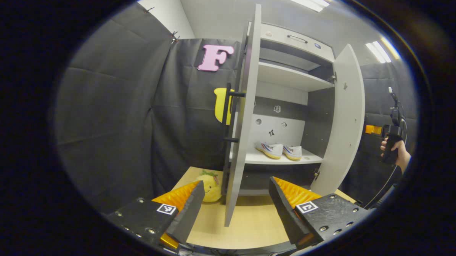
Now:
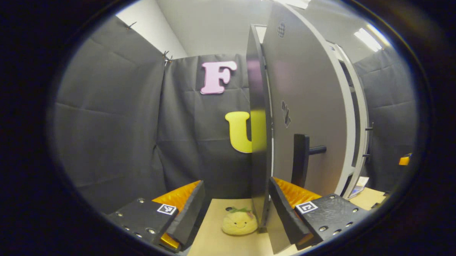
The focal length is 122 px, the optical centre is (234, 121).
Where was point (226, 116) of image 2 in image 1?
[215, 91]
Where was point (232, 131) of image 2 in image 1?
[217, 104]
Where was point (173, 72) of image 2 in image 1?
[178, 49]
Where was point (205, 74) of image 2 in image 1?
[204, 54]
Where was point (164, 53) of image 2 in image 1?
[173, 33]
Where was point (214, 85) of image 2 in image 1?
[210, 64]
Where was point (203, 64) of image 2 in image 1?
[205, 45]
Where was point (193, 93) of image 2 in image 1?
[191, 68]
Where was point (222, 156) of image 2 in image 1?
[204, 123]
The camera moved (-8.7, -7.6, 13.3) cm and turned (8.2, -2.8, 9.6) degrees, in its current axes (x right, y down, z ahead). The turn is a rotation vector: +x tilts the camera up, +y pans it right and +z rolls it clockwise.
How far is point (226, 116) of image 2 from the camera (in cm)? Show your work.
Match in image 1: (215, 91)
Lens distortion: too large to triangulate
Depth by eye ≈ 85.4 cm
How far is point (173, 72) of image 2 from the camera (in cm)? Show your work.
Match in image 1: (178, 49)
Lens distortion: too large to triangulate
Depth by eye ≈ 88.6 cm
